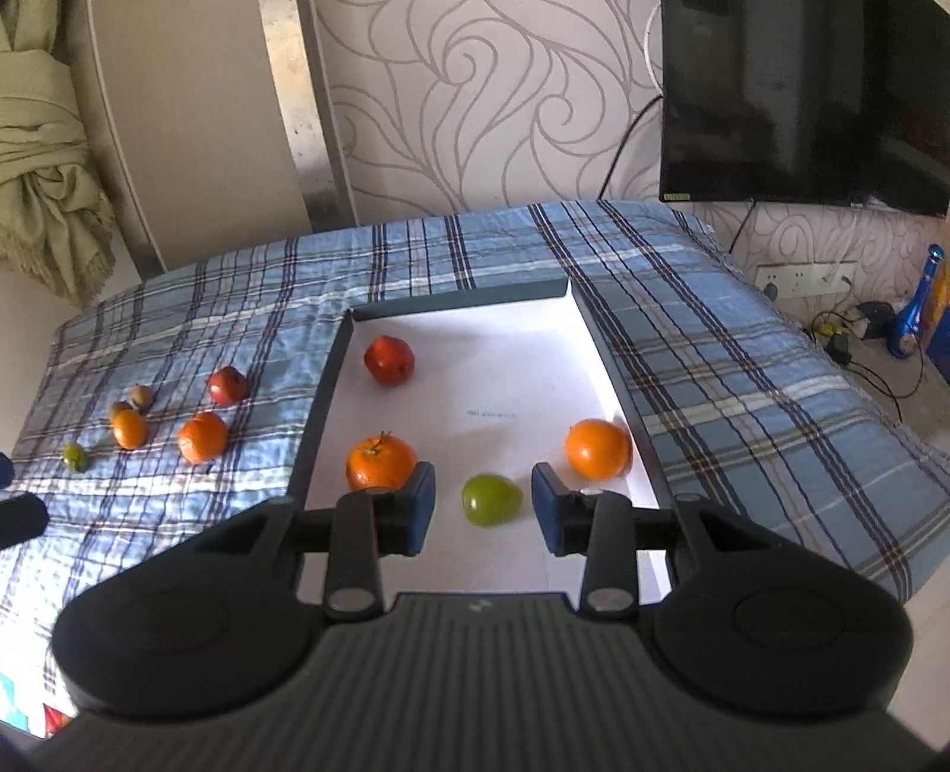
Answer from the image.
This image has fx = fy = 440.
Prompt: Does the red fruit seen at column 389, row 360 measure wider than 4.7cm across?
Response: No.

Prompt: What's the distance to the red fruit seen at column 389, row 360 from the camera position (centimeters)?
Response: 29.4

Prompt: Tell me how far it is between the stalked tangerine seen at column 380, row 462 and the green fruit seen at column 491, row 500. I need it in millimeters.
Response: 59

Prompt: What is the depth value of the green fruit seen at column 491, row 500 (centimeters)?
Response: 20.1

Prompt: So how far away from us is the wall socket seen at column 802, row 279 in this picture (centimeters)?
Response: 77.0

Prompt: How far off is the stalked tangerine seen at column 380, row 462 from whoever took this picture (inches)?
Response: 8.4

